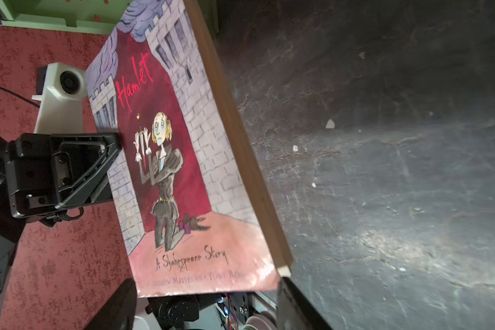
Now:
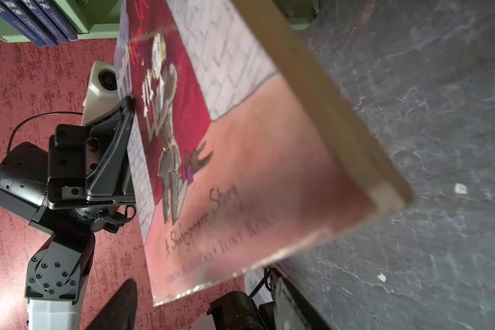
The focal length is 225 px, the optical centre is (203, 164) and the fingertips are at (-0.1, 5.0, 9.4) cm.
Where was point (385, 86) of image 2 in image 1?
[257, 87]
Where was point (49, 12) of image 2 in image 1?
out of view
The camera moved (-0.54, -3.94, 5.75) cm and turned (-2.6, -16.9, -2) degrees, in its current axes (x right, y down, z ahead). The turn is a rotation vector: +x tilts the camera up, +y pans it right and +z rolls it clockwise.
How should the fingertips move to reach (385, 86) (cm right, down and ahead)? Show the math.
Match in image 1: (257, 87)
Lens distortion: small
With the camera's turn undone = (257, 87) rotated by (2.6, 16.9, 2) degrees = (340, 68)
Shift in x = 340 − 385 = -45 px
Pixels from centre = 340 − 203 = 137 px
Depth = (focal length × move right − pixels from centre × move ahead) ÷ shift = (225 × (-0.54) − 137 × 5.75) ÷ (-45) = (-121.5 − 787.75) ÷ (-45) = -909.25 ÷ (-45) = 20.2 cm
Right of the camera ≈ 16.5 cm
Down from the camera ≈ -6.5 cm
Offset = (right, down, depth) − fingertips = (16.5, -6.5, 20.2) − (-0.1, 5.0, 9.4) = (16.6, -11.5, 10.8) cm
Would closing now pinch that exact spot? no
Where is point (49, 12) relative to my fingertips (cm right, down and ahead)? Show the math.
Match in image 1: out of view, so can't triangulate
Estimated depth ≈ 17.9 cm
Right of the camera ≈ -12.3 cm
Down from the camera ≈ -11.4 cm
Offset = (right, down, depth) − fingertips = (-12.3, -11.4, 17.9) − (-0.1, 5.0, 9.4) = (-12.2, -16.4, 8.5) cm
Would closing now pinch that exact spot? no
